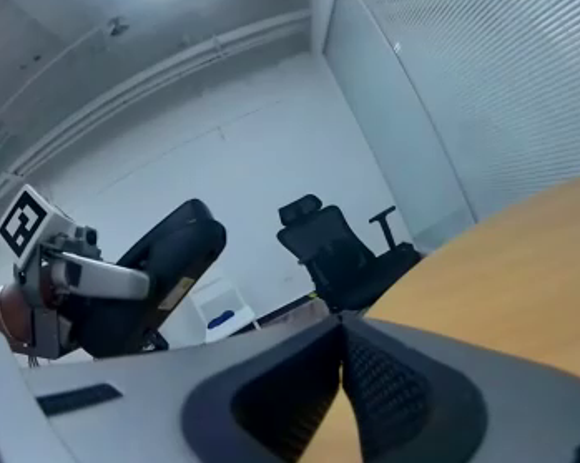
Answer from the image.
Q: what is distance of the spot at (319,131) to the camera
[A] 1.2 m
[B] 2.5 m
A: [B]
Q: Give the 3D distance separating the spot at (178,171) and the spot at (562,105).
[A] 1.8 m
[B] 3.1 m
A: [B]
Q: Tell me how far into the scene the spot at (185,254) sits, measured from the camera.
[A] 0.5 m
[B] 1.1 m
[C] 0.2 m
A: [C]
